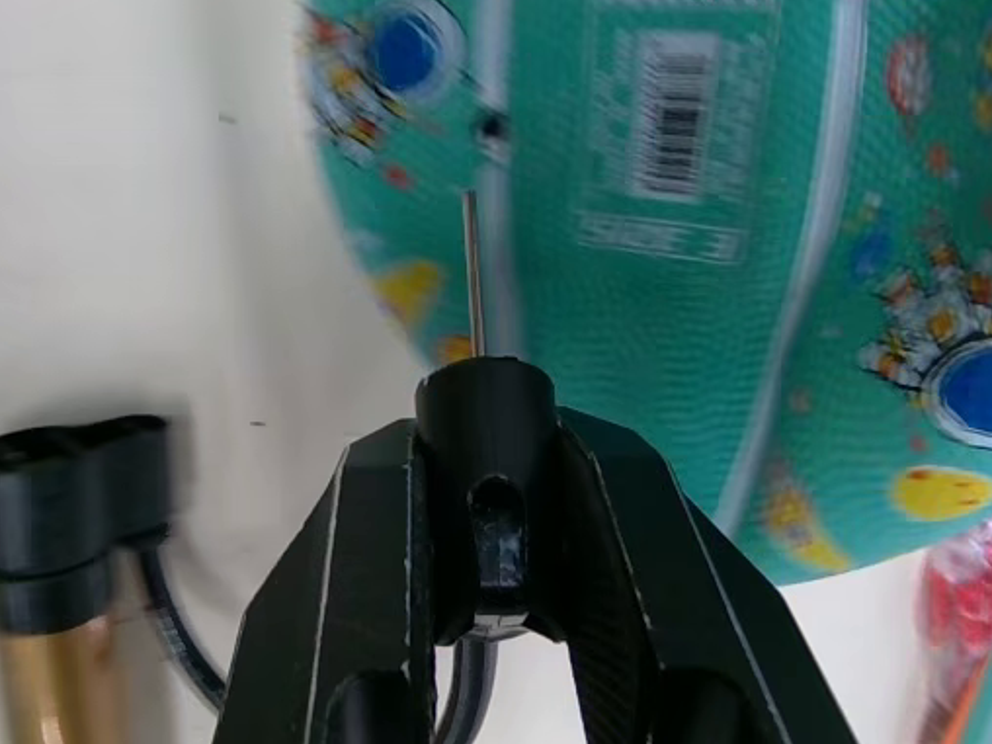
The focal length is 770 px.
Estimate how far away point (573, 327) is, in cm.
14.4
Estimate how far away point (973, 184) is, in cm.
11.0
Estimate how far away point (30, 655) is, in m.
0.159
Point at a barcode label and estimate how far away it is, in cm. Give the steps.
Position in the image: (676, 59)
Edge pixels: (661, 197), (681, 32)
Span in the image = √((681 − 661)² + (197 − 32)²) = 166 px
Real span ≈ 2.6 cm
Depth = focal length × real span ÷ span in the image = 770 × 2.6 ÷ 166 = 12.1 cm
